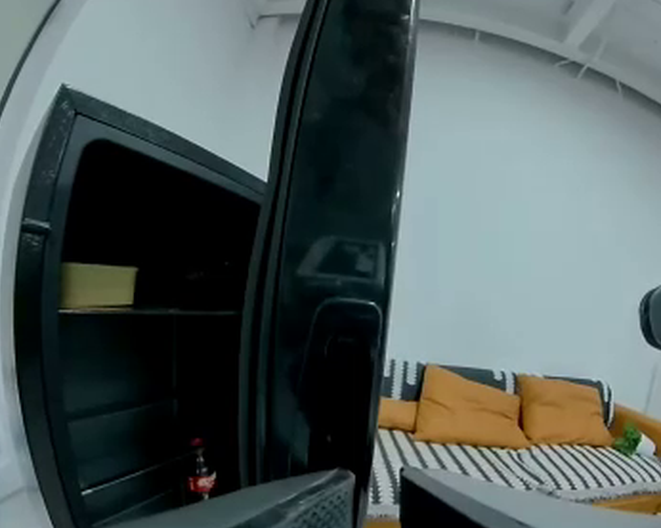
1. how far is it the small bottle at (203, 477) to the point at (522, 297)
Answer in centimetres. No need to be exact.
The estimated distance from the point at (522, 297) to the small bottle at (203, 477) is 162 centimetres.
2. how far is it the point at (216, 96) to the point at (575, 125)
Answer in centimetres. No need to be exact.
The estimated distance from the point at (575, 125) to the point at (216, 96) is 216 centimetres.
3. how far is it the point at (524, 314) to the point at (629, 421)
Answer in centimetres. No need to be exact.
The estimated distance from the point at (629, 421) to the point at (524, 314) is 83 centimetres.
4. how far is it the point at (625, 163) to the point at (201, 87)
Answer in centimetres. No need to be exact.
The estimated distance from the point at (201, 87) to the point at (625, 163) is 258 centimetres.
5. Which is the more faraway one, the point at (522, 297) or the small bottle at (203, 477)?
Seen from the camera, of the point at (522, 297) and the small bottle at (203, 477) the further one is the point at (522, 297).
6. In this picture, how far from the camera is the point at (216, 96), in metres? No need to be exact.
The range from the camera to the point at (216, 96) is 1.57 metres.
